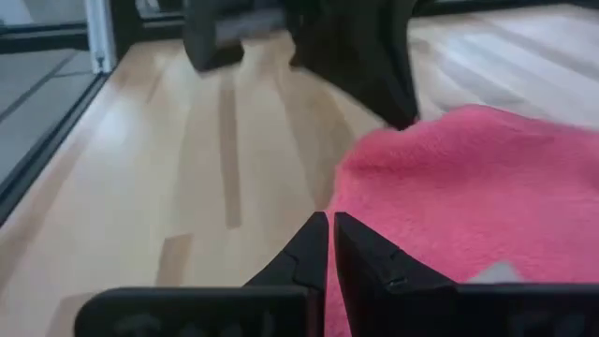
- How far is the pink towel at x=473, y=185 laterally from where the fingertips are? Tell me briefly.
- It's 8.9 cm to the right.
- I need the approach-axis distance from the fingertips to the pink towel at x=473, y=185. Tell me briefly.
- 6.6 cm in the pointing direction.
